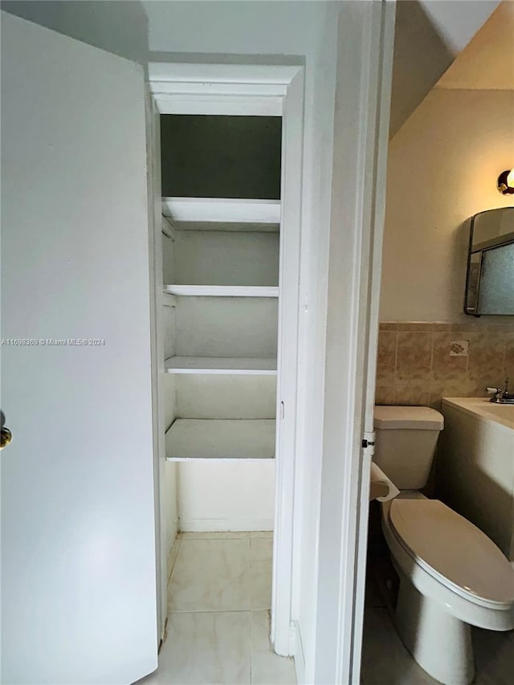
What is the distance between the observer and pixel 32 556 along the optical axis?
3.16ft

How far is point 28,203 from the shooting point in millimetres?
864

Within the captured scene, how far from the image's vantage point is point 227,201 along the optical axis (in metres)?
1.17

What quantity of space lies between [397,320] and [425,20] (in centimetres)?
119

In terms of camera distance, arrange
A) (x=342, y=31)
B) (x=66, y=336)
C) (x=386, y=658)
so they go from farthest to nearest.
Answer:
(x=386, y=658) → (x=66, y=336) → (x=342, y=31)

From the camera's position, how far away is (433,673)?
114 centimetres

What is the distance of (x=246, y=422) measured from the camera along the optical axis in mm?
1715

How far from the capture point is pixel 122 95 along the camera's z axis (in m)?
0.89

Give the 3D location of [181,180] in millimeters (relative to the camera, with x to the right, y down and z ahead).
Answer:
(-390, -843, 1601)

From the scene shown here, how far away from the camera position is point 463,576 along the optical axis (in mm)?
1040

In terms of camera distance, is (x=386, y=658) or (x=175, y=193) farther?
(x=175, y=193)

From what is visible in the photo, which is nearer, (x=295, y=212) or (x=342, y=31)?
(x=342, y=31)

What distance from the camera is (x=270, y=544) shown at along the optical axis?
179 cm

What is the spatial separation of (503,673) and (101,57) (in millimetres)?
2480

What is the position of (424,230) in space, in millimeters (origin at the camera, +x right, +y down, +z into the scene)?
(902, -602, 1660)

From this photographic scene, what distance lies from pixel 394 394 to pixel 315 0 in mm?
1655

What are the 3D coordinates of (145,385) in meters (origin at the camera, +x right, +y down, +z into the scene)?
(-0.35, 0.14, 0.98)

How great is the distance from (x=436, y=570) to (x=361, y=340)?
0.91 metres

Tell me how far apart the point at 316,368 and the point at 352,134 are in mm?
591

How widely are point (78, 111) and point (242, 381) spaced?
4.26 feet

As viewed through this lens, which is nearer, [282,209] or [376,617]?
[282,209]

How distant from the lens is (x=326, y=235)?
31.3 inches

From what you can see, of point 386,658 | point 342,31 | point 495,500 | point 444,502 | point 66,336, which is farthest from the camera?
point 444,502
